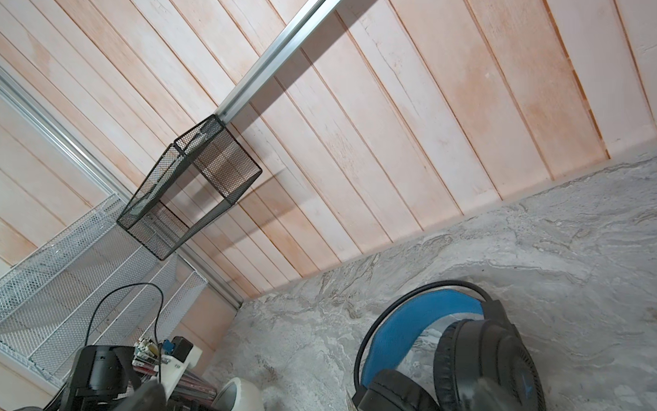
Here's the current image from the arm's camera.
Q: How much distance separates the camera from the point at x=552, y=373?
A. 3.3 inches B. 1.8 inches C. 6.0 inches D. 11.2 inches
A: D
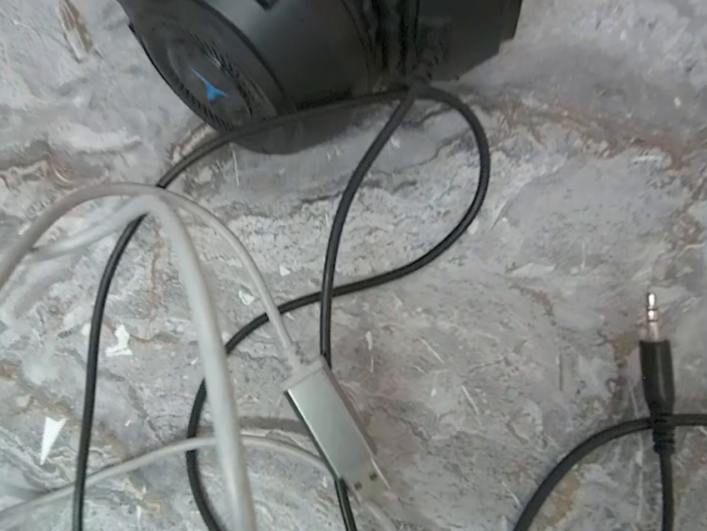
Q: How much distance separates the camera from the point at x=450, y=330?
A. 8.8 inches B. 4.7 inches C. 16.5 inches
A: A
